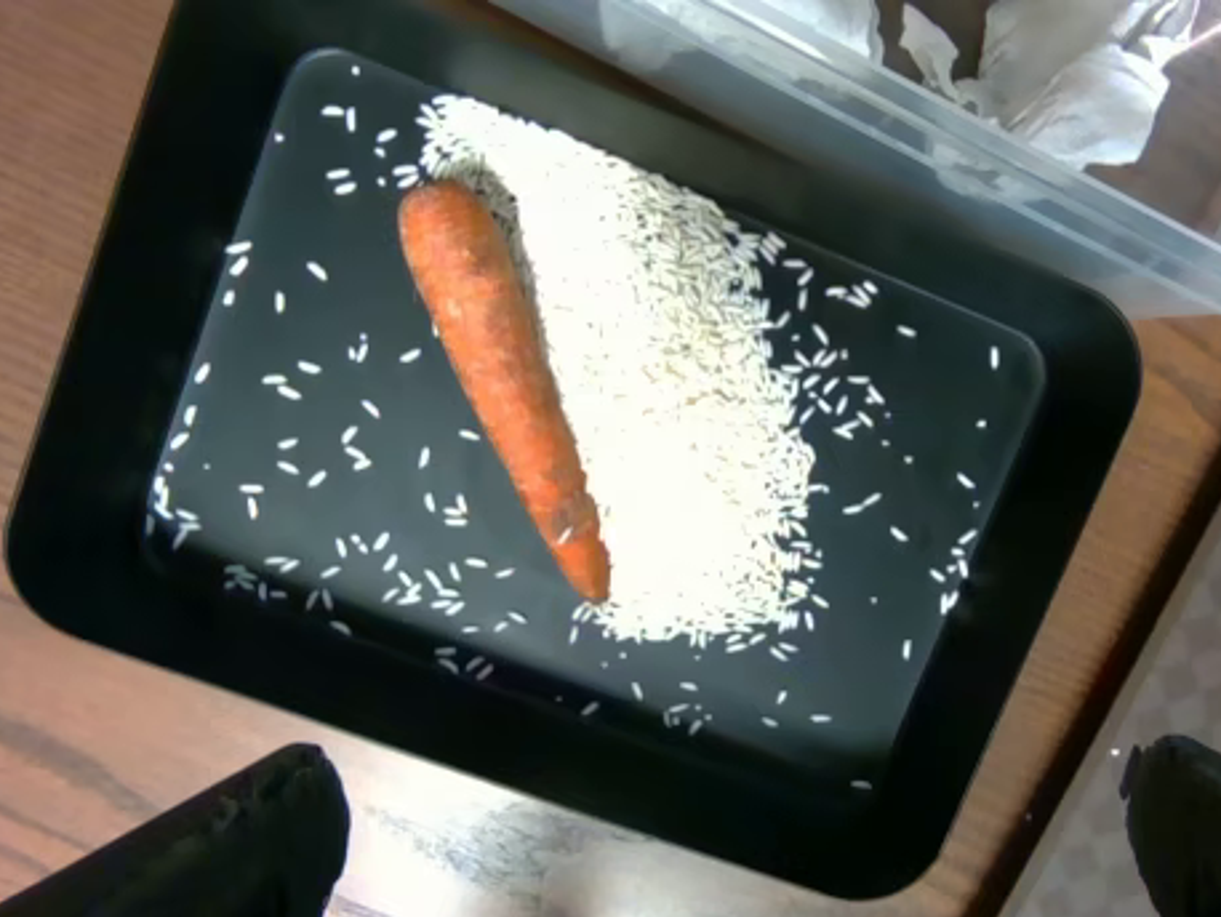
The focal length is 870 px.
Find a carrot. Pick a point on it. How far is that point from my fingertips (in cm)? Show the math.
Where the fingertips would meet: pixel (720, 788), depth: about 9.5 cm
Carrot: pixel (459, 257), depth: about 23.6 cm
Ahead = object depth - fingertip depth = 23.6 - 9.5 = 14.1 cm
Right of the fingertips: about -7.2 cm
Down from the fingertips: about -9.5 cm
Total distance = sqrt(ahead^2 + right^2 + down^2) = sqrt(14.1^2 + (-7.2)^2 + (-9.5)^2) = 18.5 cm
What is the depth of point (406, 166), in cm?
25.8
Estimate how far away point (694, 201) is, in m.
0.264
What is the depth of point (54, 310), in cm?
26.0
